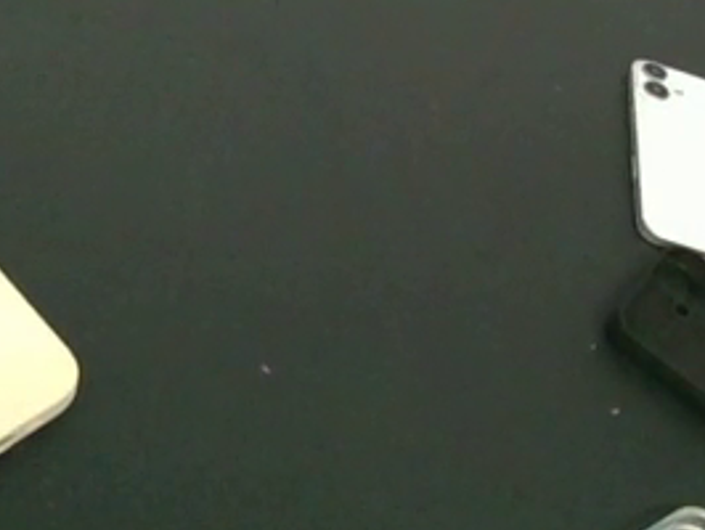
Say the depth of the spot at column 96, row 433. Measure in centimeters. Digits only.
37.5
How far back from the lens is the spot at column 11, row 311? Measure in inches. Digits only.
15.1
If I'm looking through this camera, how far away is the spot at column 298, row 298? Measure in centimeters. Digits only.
43.4
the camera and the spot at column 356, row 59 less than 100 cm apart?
Yes
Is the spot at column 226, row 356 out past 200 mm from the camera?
Yes
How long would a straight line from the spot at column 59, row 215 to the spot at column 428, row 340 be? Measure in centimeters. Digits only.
15.8
